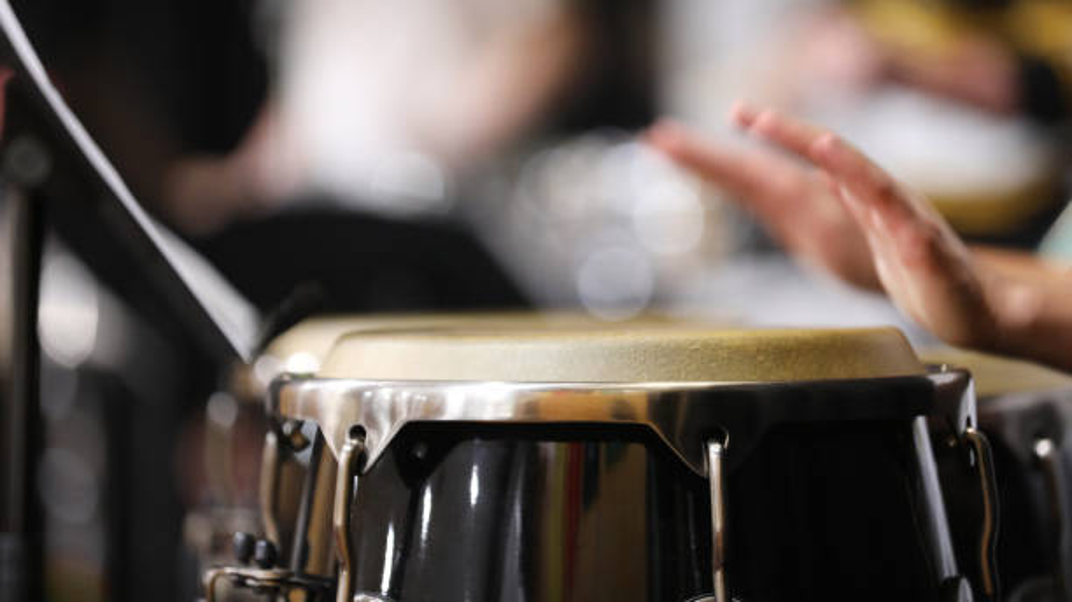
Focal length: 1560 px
The physical length of the drum head at column 619, row 354 comes to roughly 0.27 metres.
The depth of the drum head at column 619, row 354 is 0.71 metres.
